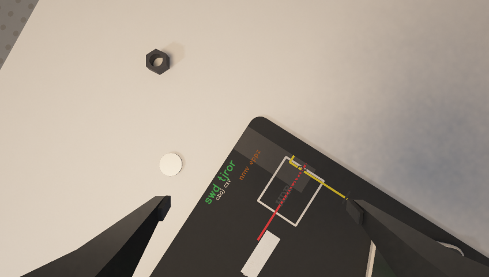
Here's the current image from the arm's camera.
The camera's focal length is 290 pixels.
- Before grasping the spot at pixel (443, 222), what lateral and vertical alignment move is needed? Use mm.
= right by 164; down by 61
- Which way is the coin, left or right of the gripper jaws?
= left
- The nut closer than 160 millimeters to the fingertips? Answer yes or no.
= No
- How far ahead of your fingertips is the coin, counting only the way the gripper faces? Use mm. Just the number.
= 126
